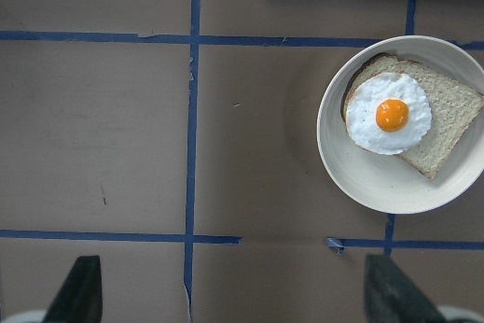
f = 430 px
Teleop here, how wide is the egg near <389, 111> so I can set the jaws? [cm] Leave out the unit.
9.2
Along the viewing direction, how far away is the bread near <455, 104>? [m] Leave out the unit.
0.475
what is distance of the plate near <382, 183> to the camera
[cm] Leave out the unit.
50.6
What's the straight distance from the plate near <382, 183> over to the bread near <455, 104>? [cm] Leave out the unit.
11.8
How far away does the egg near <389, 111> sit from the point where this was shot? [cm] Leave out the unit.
46.5
